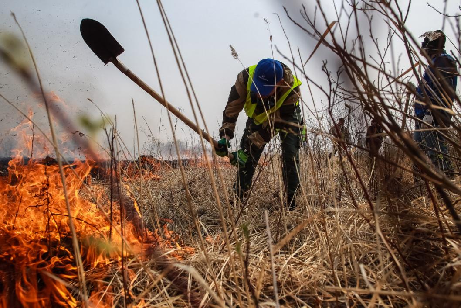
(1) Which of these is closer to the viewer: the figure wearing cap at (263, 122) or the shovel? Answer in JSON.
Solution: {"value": "shovel"}
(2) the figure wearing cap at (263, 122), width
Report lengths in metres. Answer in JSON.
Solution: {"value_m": 0.66}
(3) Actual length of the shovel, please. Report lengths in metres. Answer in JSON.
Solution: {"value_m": 1.30}
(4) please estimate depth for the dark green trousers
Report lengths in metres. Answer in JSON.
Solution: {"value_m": 2.67}
